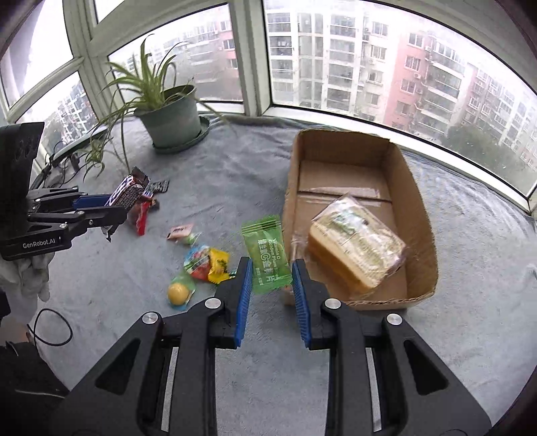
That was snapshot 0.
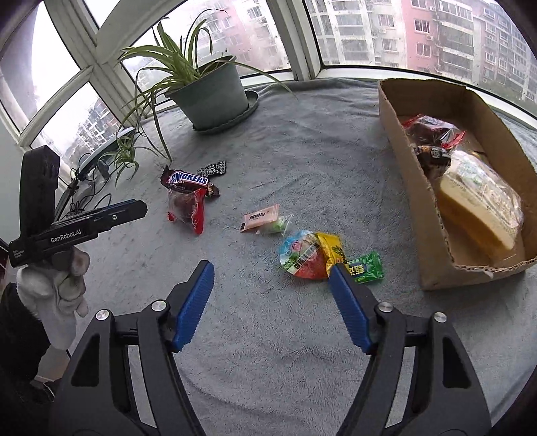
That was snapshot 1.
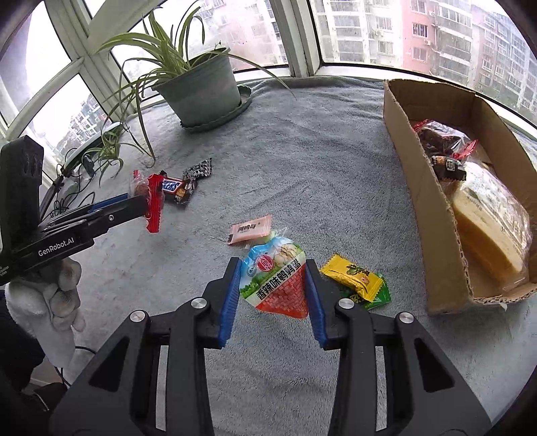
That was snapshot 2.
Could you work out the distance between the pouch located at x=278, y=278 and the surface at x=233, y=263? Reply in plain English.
The Euclidean distance from the pouch located at x=278, y=278 to the surface at x=233, y=263 measures 26 mm.
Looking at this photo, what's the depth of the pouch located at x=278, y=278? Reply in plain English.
From where the picture was taken, the pouch located at x=278, y=278 is about 107 mm away.
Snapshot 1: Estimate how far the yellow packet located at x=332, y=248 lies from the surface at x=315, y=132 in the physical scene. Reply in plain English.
Straight-line distance, the surface at x=315, y=132 to the yellow packet located at x=332, y=248: 184 mm.
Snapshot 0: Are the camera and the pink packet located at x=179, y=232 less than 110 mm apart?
Nope
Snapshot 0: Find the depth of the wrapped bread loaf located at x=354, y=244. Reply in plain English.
The camera sees the wrapped bread loaf located at x=354, y=244 at a depth of 205 mm.
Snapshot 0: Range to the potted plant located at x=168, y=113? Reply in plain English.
By my estimate, the potted plant located at x=168, y=113 is 342 mm from the camera.
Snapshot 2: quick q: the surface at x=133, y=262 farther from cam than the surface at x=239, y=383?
Yep
